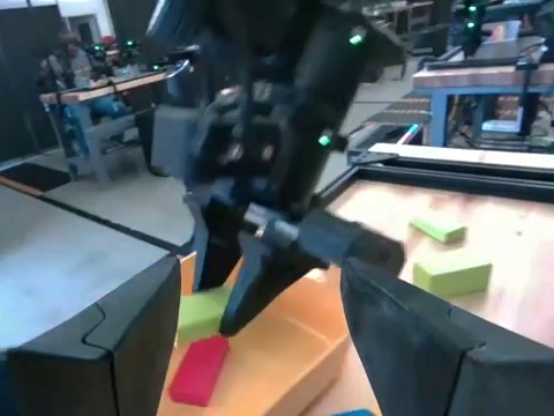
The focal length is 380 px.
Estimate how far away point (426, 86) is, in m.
1.399
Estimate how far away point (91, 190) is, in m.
3.446
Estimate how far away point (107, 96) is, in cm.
349.0
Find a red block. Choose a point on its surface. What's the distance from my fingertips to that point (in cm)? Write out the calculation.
Where the fingertips would meet: at (265, 276), depth ≈ 11.0 cm
Red block: at (199, 370), depth ≈ 29.9 cm
Ahead = object depth - fingertip depth = 29.9 - 11.0 = 18.9 cm
Right of the fingertips ≈ -3.6 cm
Down from the fingertips ≈ 10.8 cm
Straight-line distance = √(ahead² + right² + down²) = √(18.9² + (-3.6)² + 10.8²) = 22.1 cm
